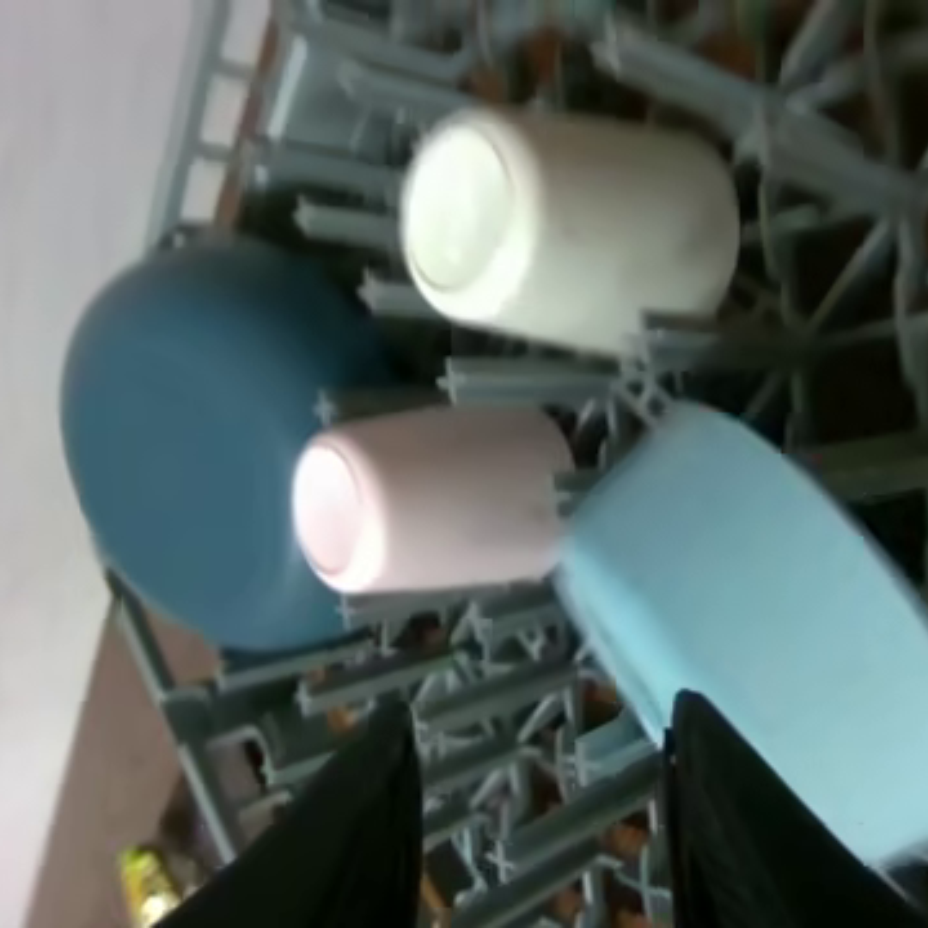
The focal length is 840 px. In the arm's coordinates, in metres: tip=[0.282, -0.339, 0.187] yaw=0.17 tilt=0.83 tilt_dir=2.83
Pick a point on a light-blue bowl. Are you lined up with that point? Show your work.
Light-blue bowl: pixel (846, 697)
Where the gripper would land, going straight down: (826, 631)
Offset right in the picture ≈ 0.002 m
Offset up in the picture ≈ -0.013 m
Picture right, in the arm's axes = (cos(yaw), sin(yaw)) = (cos(0.17), sin(0.17)) = (0.986, 0.169)
Picture up, in the arm's axes = (-sin(yaw), cos(yaw)) = (-0.169, 0.986)
Move = offset right × picture right + offset up × picture up = 0.002 × (0.986, 0.169) + (-0.013) × (-0.169, 0.986) = (0.004, -0.012) m
New position = tip + move = (0.282, -0.339) + (0.004, -0.012) = (0.286, -0.351) m
Distance to move = √(0.004² + (-0.012)²) = 0.013 m
Lined up (within 0.02 m)? 0.013 < 0.02, so yes
